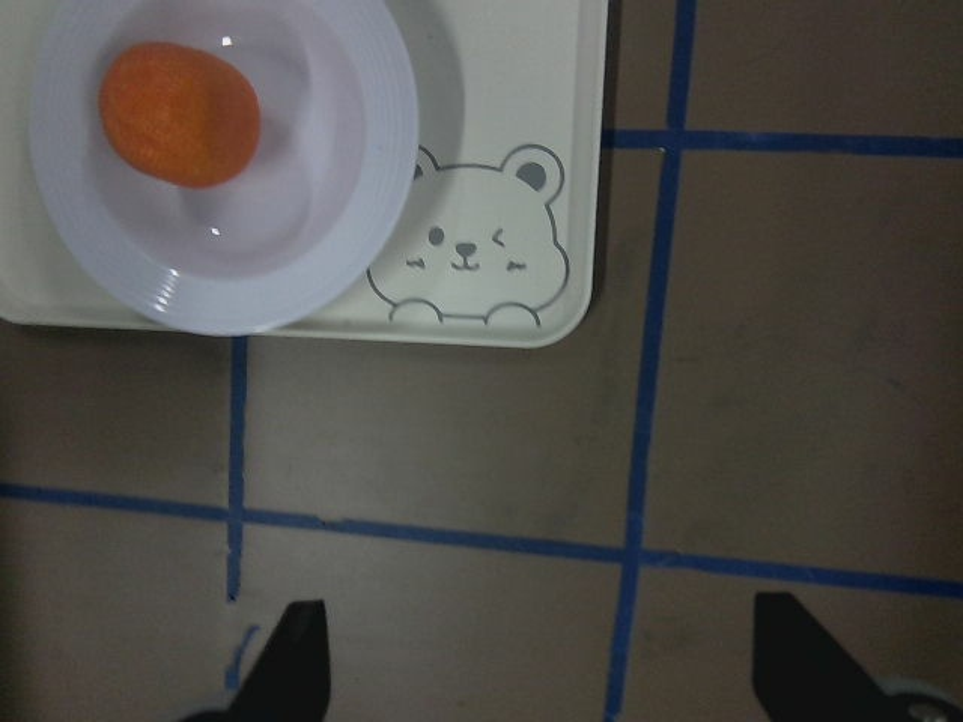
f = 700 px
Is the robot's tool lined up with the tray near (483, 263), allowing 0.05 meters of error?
No
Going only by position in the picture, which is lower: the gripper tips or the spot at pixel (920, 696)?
In the picture, the spot at pixel (920, 696) appears lower than the gripper tips.
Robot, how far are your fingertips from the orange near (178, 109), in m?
About 0.321 meters straight-line.
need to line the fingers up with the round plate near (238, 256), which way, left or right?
Hmm, left.
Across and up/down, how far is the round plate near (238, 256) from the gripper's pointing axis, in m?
Shift 0.161 meters to the left and 0.097 meters up.
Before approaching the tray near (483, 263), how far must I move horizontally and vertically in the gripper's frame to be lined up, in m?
In the end effector's frame, pointing the fingers straight at the tray near (483, 263) calls for a shift of 0.014 meters to the left and 0.092 meters up.
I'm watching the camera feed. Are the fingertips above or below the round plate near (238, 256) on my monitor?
In the camera image, the fingertips are below the round plate near (238, 256).
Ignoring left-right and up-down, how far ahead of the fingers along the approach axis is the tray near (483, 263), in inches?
Still 9.9 inches.
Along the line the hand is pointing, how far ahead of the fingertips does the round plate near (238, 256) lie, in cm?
I'd say 26.8 centimeters.
